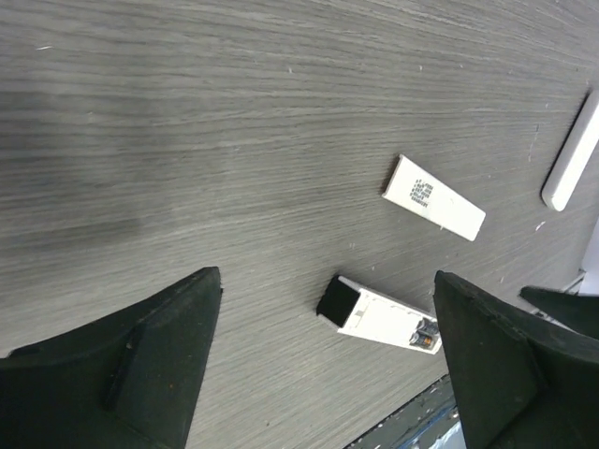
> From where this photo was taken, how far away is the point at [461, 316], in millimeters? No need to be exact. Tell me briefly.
Maybe 114 millimeters.
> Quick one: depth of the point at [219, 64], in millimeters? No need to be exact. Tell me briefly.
The point at [219, 64] sits about 162 millimeters away.
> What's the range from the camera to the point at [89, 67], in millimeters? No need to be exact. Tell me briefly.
Around 137 millimeters.
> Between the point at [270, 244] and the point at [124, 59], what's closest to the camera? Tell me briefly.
The point at [124, 59] is closer.
